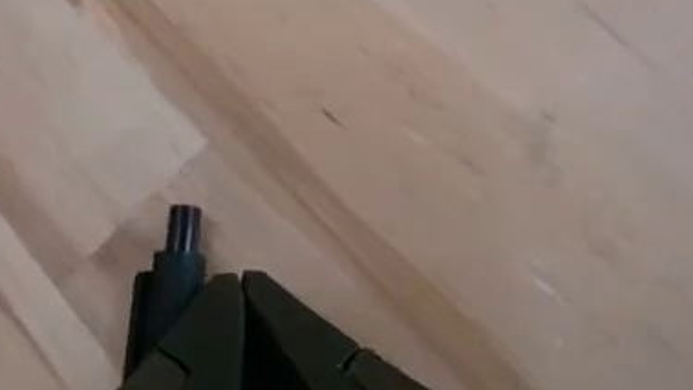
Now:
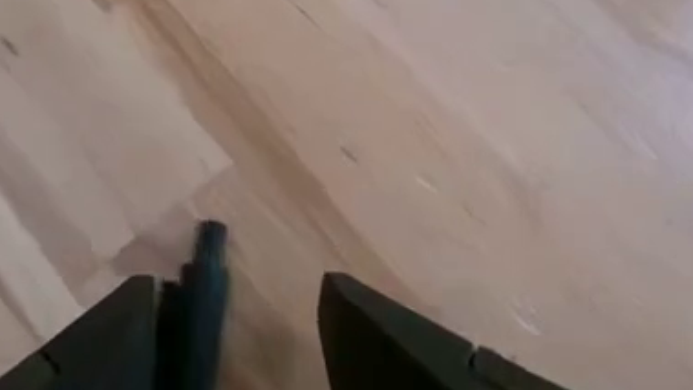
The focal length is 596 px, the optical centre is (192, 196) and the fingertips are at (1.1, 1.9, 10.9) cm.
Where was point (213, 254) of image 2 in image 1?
[184, 240]
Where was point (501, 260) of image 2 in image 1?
[507, 214]
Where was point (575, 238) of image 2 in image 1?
[592, 179]
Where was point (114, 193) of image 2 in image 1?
[93, 187]
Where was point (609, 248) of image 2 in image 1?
[635, 184]
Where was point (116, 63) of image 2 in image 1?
[88, 56]
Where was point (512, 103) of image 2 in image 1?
[511, 34]
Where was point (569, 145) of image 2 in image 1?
[580, 72]
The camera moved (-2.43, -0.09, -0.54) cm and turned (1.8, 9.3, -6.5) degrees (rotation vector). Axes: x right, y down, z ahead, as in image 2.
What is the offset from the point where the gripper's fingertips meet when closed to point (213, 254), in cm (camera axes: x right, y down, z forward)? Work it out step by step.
Same point in image 1: (184, 240)
Lens distortion: small
Corrected for the turn = (184, 240) rotated by (-1.8, -9.3, 6.5) degrees = (80, 253)
Disparity in x = 80 - 213 = -133 px
Pixels from centre = 80 - 192 = -112 px
Depth = (focal length * move right - pixels from centre * move ahead) / disparity = (596 * (-2.43) - (-112) * (-0.54)) / (-133) = (-1448.28 - 60.48) / (-133) = -1508.76 / (-133) = 11.3 cm
Right of the camera = (x - centre x) * depth / focal length = (213 - 192) * 11.3 / 596 = 0.4 cm
Down from the camera = (y - centre y) * depth / focal length = (254 - 196) * 11.3 / 596 = 1.1 cm
From the fingertips = (right, down, depth) - fingertips = (0.4, 1.1, 11.3) - (1.1, 1.9, 10.9) = (-0.7, -0.8, 0.4) cm
Between the fingers? maybe
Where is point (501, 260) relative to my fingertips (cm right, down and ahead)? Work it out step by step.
Same point in image 1: (507, 214)
Lens distortion: small
Corrected for the turn = (507, 214) rotated by (-1.8, -9.3, 6.5) degrees = (388, 259)
Disparity in x = 388 - 501 = -113 px
Pixels from centre = 388 - 192 = 196 px
Depth = (focal length * move right - pixels from centre * move ahead) / disparity = (596 * (-2.43) - 196 * (-0.54)) / (-113) = (-1448.28 - (-105.84)) / (-113) = -1342.44 / (-113) = 11.9 cm
Right of the camera = (x - centre x) * depth / focal length = (501 - 192) * 11.9 / 596 = 6.2 cm
Down from the camera = (y - centre y) * depth / focal length = (260 - 196) * 11.9 / 596 = 1.3 cm
From the fingertips = (right, down, depth) - fingertips = (6.2, 1.3, 11.9) - (1.1, 1.9, 10.9) = (5.1, -0.6, 1.0) cm
Between the fingers? no
